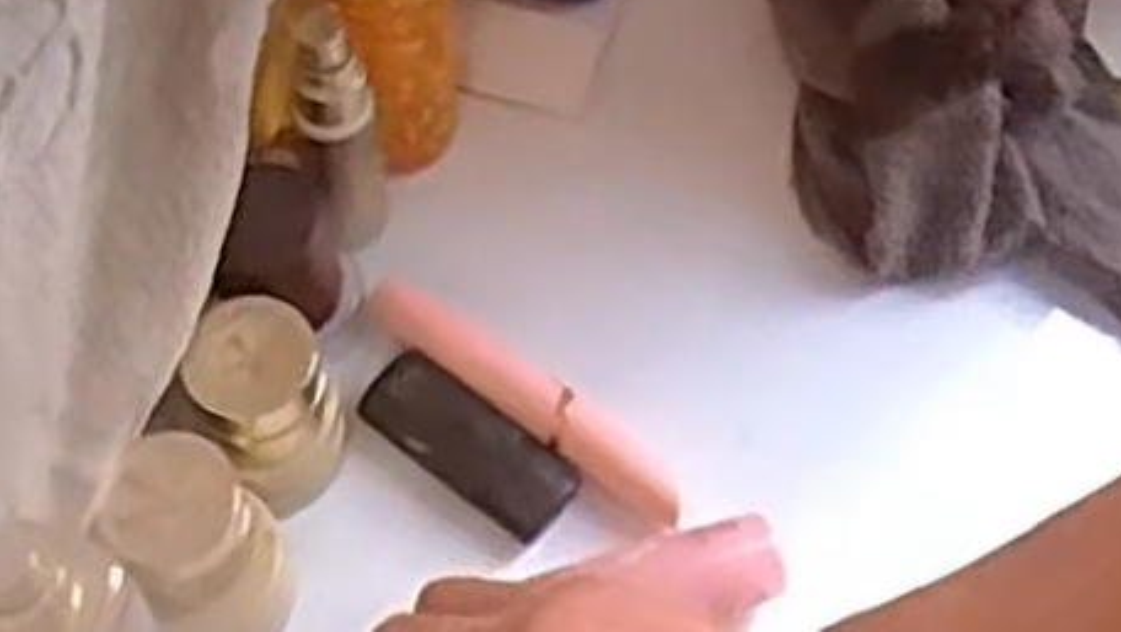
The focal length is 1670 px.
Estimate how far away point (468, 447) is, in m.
0.545
